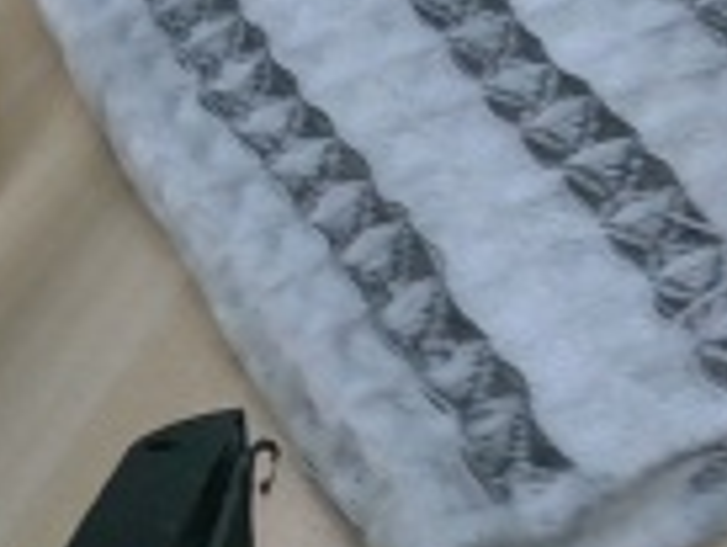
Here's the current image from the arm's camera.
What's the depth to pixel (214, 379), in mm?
About 149mm
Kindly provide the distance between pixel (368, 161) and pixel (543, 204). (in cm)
About 2.5cm
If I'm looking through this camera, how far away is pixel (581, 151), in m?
About 0.161m
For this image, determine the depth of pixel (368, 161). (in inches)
About 6.4in
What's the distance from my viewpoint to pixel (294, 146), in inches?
About 6.5in
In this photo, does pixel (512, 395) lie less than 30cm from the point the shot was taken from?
Yes
